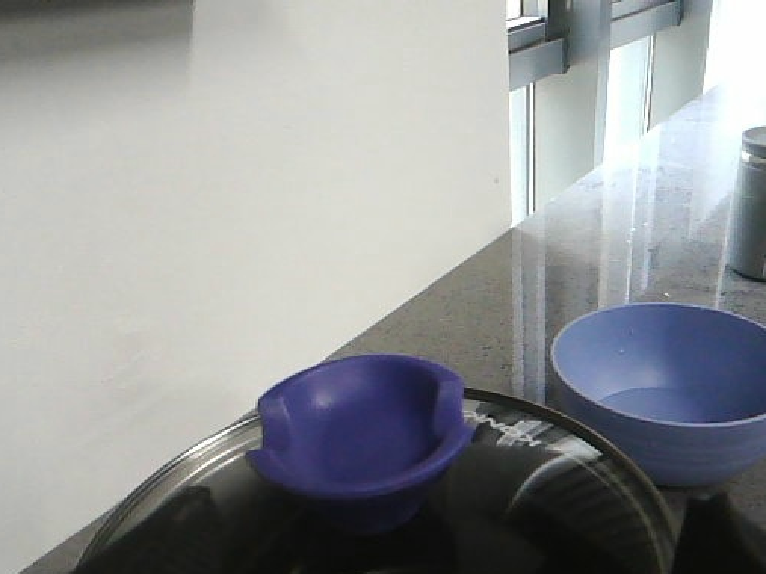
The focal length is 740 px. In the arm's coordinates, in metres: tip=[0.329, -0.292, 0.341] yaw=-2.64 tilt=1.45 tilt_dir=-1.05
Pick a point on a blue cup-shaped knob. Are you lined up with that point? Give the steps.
Blue cup-shaped knob: pixel (364, 438)
Where the gripper would land if lowered straight down: below the picture
Gap right in the picture ≈ -0.026 m
Gap up in the picture ≈ 0.078 m
Picture right, in the arm's axes = (cos(yaw), sin(yaw)) = (cos(-2.64), sin(-2.64)) = (-0.877, -0.481)
Picture up, in the arm's axes = (-sin(yaw), cos(yaw)) = (0.481, -0.877)
Move = gap right * picture right + gap up * picture up = -0.026 * (-0.877, -0.481) + 0.078 * (0.481, -0.877) = (0.060, -0.056) m
Target = tip + move = (0.329, -0.292) + (0.060, -0.056) = (0.389, -0.348) m
Distance to move = sqrt(0.060^2 + (-0.056)^2) = 0.082 m
Lined up (within 0.02 m)? 0.082 >= 0.02, so no
